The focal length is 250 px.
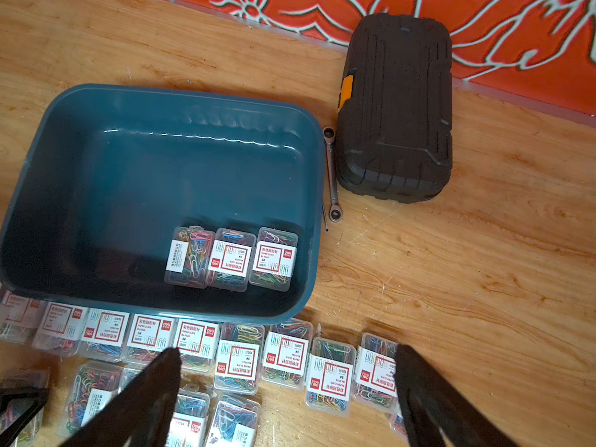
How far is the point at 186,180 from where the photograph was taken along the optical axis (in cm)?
36.1

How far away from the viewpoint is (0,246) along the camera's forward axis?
0.267m

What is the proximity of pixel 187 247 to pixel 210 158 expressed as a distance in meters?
0.131

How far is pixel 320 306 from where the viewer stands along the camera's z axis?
33.4 centimetres

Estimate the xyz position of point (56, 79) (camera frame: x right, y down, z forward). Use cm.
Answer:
(-40.1, -22.2, 39.2)

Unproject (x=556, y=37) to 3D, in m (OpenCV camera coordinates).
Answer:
(0.356, -0.240, 0.355)

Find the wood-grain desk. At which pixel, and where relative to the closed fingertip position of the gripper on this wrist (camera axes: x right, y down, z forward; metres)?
[480, 270], offset (0.253, 0.012, 0.259)

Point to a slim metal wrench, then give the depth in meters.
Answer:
(332, 174), 0.370 meters

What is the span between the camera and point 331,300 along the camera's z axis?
337mm

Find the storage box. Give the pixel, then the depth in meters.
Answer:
[184, 97], 0.318 meters

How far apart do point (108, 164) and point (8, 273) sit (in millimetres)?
169

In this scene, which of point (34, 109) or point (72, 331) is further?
point (34, 109)

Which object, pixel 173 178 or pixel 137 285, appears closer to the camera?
pixel 137 285

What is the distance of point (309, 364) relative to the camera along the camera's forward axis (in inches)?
11.67

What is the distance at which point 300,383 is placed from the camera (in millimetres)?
295

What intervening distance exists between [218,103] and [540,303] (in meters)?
0.495

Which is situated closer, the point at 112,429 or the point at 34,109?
the point at 112,429

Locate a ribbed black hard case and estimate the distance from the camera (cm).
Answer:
(396, 111), 32.6 cm

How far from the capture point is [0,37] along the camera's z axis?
15.94 inches

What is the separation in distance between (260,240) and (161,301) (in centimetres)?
13.9

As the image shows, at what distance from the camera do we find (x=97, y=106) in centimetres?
33.8
